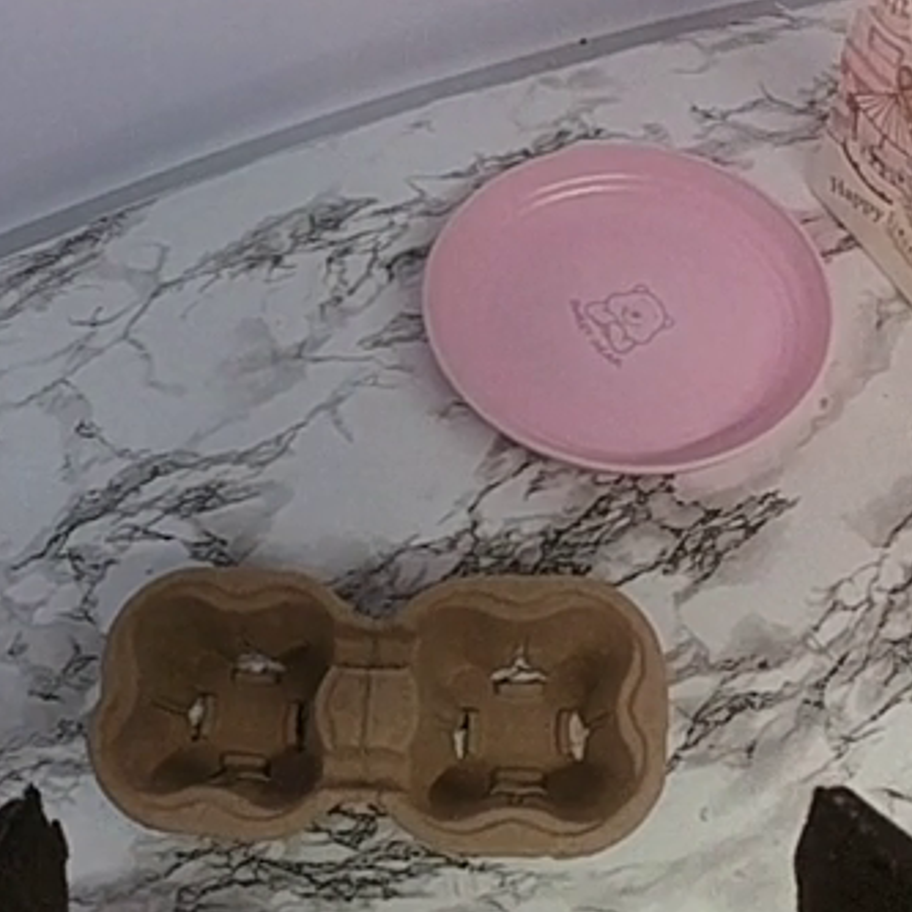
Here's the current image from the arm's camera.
Camera-to-pink plate at <625, 302> range? No need to be exact. Answer in a sentence.
Its depth is about 45 centimetres.
How far left or right should I steer the arm to line up with the brown cup carrier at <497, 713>? No need to be exact. Reply in plain English.
Roughly 3 centimetres to the right for the brown cup carrier.
Before grasping the pink plate at <625, 302>, should you move the gripper right?
yes
Report the distance the brown cup carrier lies ahead of the fingertips along the gripper's heading. No need to be exact. Tell me briefly.
About 20 centimetres, forward only.
